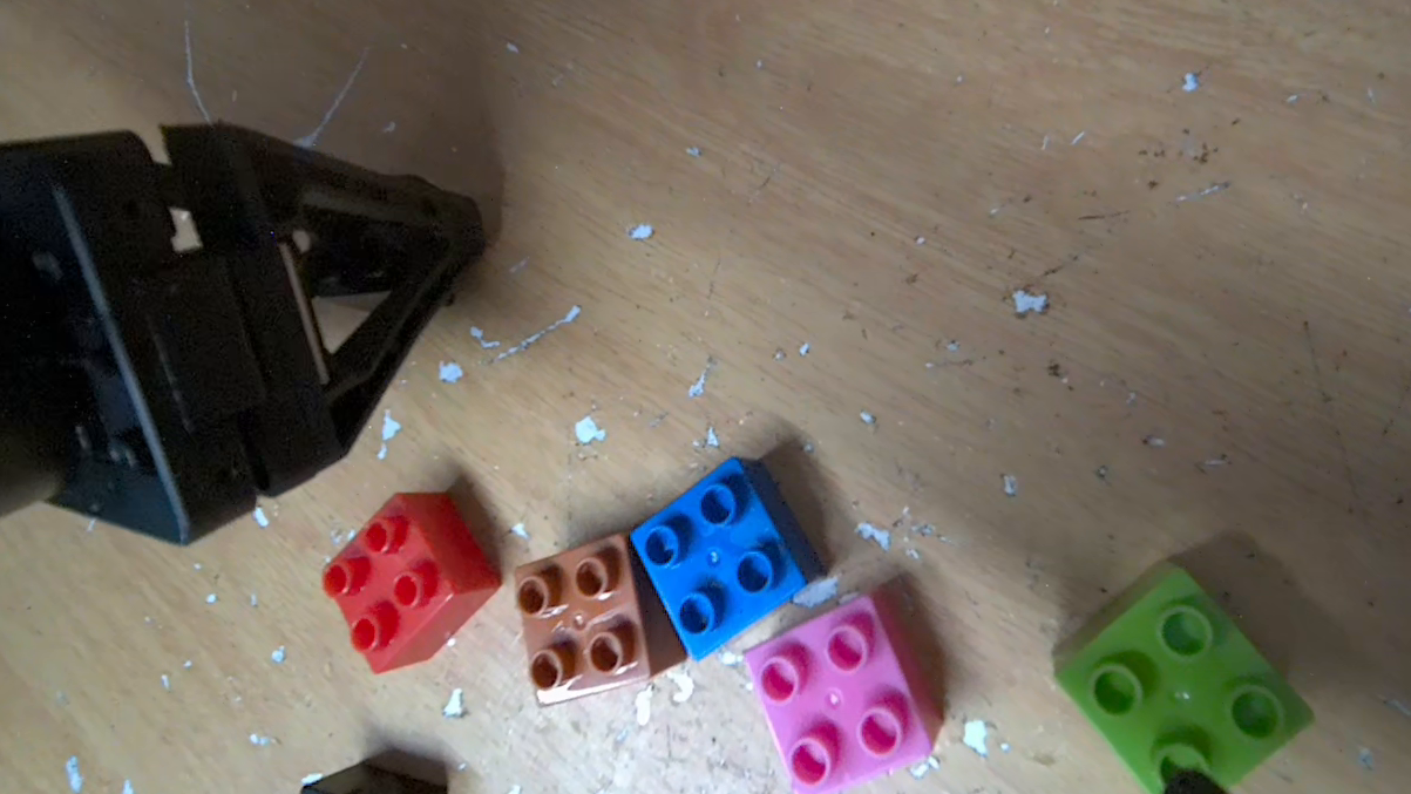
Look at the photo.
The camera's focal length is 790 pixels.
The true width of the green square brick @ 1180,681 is 3.1 cm.
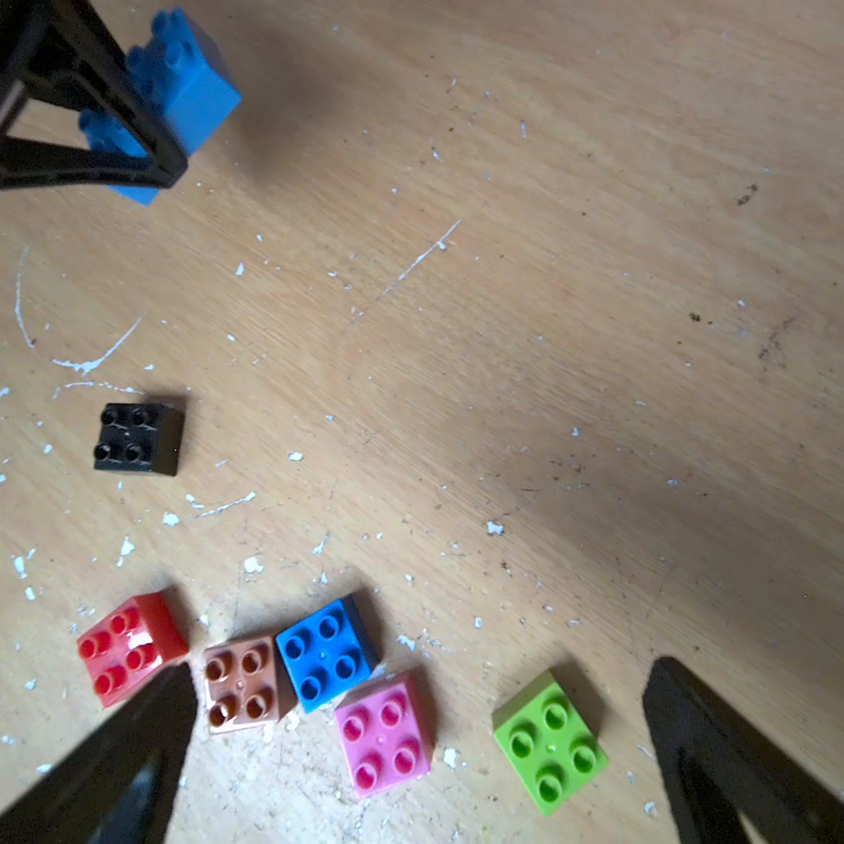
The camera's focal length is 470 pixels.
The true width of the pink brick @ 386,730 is 3.4 cm.
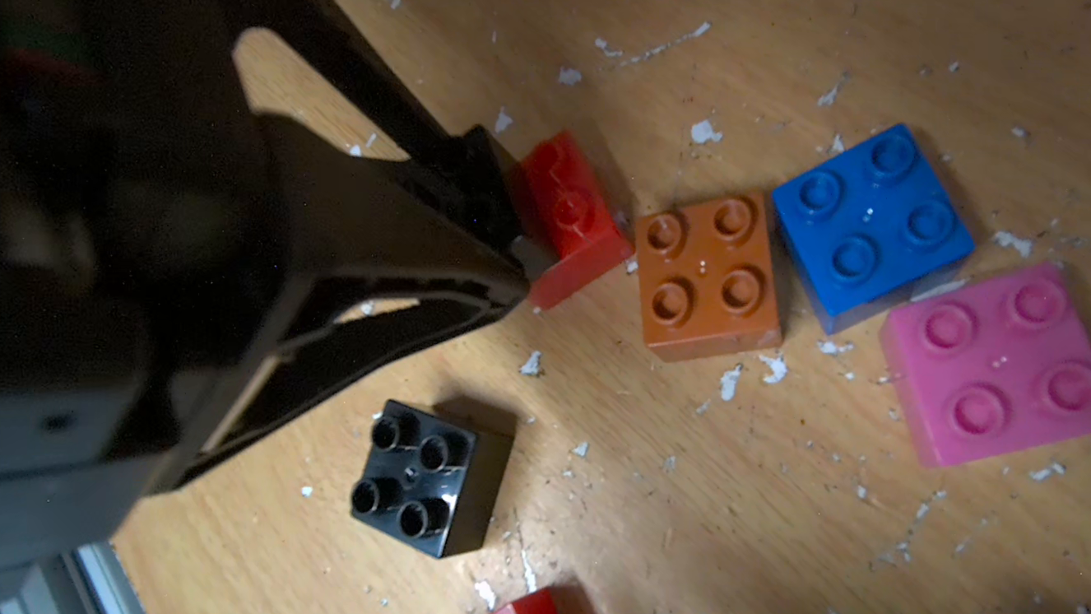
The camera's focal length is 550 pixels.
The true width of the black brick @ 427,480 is 3.6 cm.
